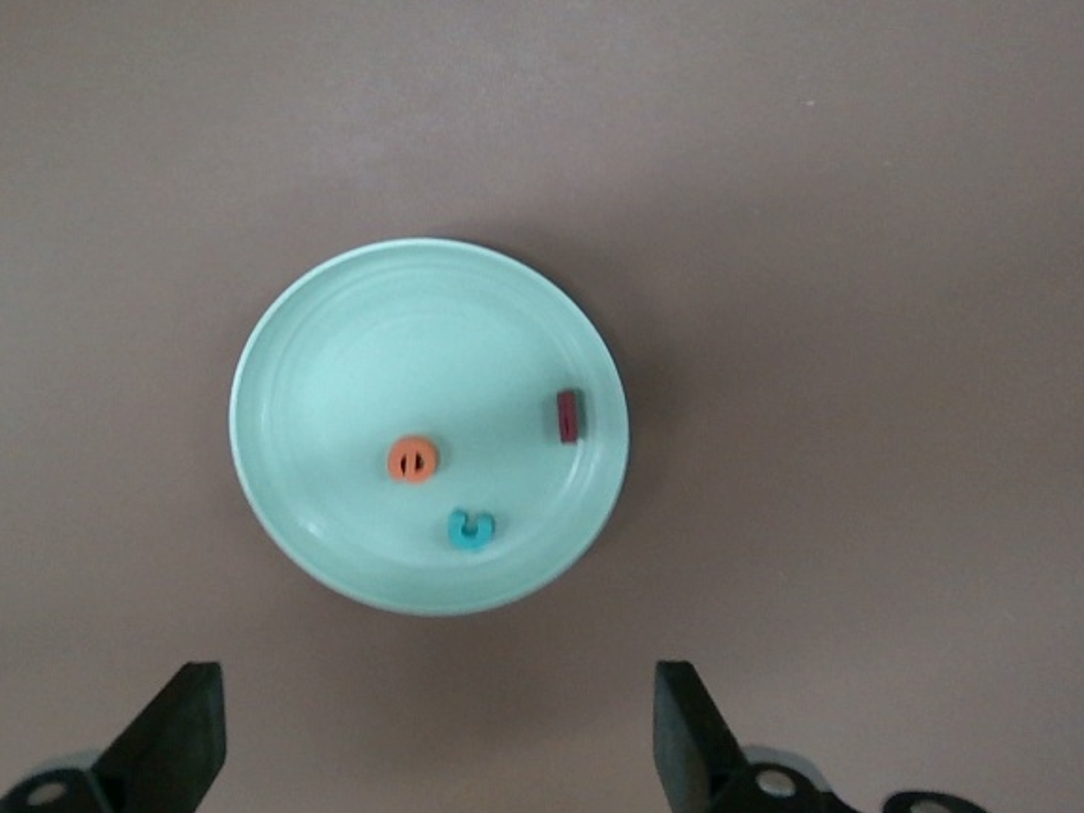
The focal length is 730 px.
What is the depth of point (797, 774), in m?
0.106
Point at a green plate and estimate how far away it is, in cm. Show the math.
Pixel: (441, 341)
Endpoints: (230, 427), (627, 427)
Size in the image = 627 - 230 = 397 px
Actual size: about 19.5 cm
Distance = focal length * actual size / size in the image = 730 * 19.5 / 397 = 35.9 cm
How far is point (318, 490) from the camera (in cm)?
38.3
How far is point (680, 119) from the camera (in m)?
0.338
